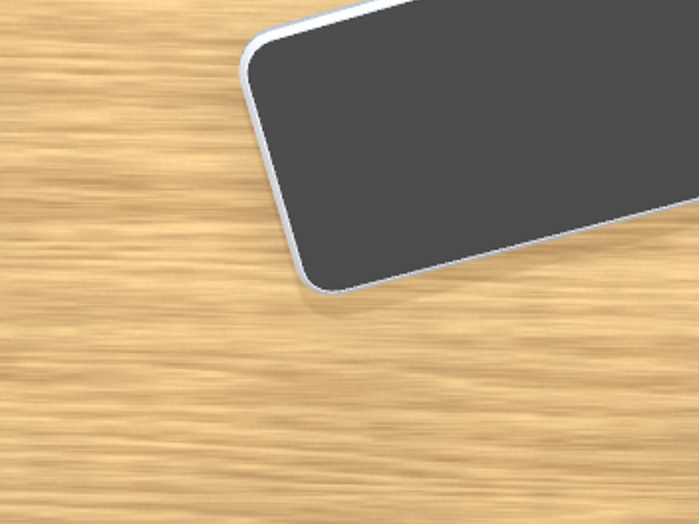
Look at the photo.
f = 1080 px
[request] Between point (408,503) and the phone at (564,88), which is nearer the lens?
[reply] phone at (564,88)
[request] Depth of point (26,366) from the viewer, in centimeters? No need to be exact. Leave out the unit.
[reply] 29
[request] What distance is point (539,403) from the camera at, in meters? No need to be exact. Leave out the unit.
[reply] 0.30
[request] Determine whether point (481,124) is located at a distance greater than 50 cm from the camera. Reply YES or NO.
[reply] NO
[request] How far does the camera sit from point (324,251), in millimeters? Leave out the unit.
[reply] 275
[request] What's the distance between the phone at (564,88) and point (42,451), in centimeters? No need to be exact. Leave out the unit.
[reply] 17
